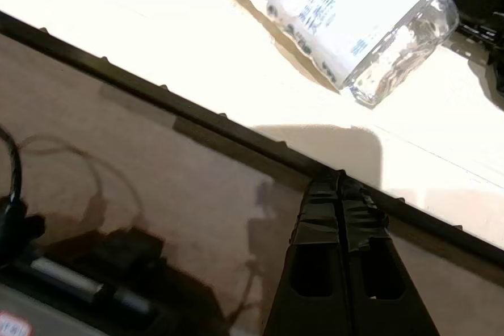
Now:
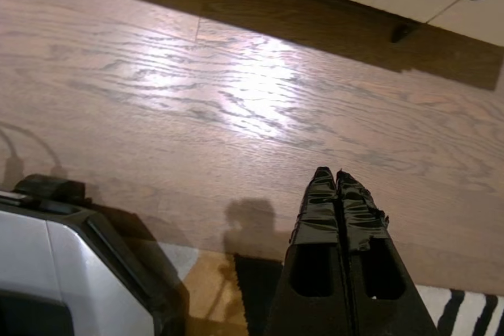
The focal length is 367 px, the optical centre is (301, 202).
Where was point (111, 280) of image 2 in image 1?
out of view
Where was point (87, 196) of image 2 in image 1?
[162, 255]
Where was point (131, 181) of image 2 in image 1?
[215, 251]
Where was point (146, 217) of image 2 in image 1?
[221, 294]
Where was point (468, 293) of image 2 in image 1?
out of view
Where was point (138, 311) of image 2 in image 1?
out of view
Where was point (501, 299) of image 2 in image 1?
out of view
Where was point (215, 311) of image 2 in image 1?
out of view
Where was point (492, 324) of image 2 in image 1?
out of view
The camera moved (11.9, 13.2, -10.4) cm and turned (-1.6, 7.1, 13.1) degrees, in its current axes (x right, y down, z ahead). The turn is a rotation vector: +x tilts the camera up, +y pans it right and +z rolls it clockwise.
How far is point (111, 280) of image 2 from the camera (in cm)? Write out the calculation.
In image 1: out of view, so can't triangulate
Depth ≈ 42.4 cm
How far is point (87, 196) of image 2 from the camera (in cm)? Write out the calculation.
In image 1: (162, 255)
Lens distortion: small
Without the rotation = (162, 255) rotated by (1.6, -7.1, -13.1) degrees = (124, 284)
Parallax in y = 284 − 196 = 88 px
Pixels from centre = 284 − 202 = 82 px
Depth = (focal length × move down − pixels from centre × move ahead) ÷ parallax = (367 × 13.2 − 82 × (-10.4)) ÷ 88 = (4844.4 − (-852.8)) ÷ 88 = 5697.2 ÷ 88 = 64.7 cm
